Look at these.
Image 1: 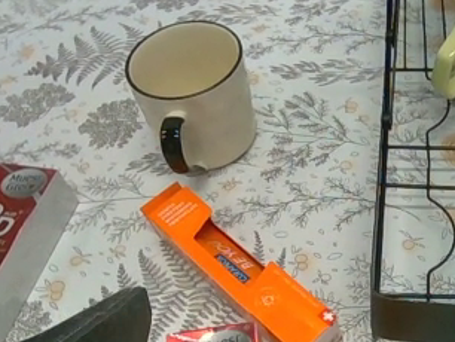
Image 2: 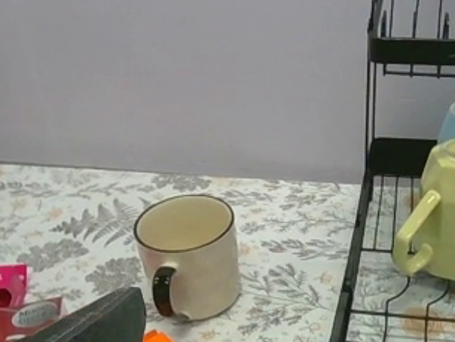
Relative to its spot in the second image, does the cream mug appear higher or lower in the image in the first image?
higher
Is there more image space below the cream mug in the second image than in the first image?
no
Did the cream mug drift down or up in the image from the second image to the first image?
up
